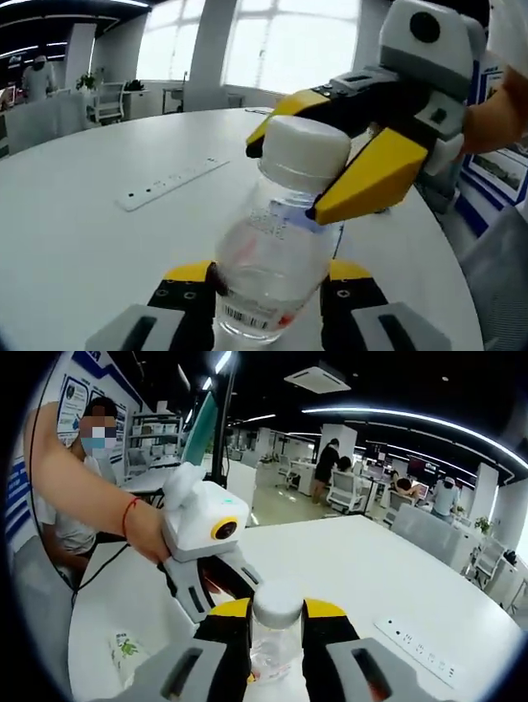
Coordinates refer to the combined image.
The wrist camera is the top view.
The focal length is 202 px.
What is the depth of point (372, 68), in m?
0.12
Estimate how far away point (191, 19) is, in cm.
253.9
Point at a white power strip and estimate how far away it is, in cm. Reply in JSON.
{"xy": [171, 183], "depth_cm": 34.0}
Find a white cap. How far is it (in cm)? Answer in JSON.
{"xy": [308, 149], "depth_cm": 6.3}
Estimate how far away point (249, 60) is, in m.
2.46
